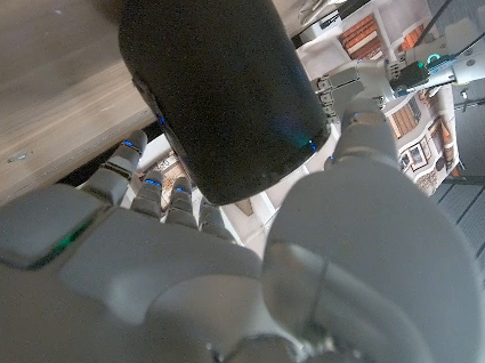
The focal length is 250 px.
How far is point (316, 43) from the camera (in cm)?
97.0
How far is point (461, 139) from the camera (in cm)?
191.9
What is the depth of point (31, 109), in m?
0.182
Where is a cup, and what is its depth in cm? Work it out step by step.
Position in the image: (220, 79)
Edges: (151, 107), (288, 36)
Apparent size = sqrt((288 - 151)**2 + (107 - 36)**2) = 154 px
True size ~ 8.2 cm
Distance = focal length * true size / apparent size = 250 * 8.2 / 154 = 13.3 cm
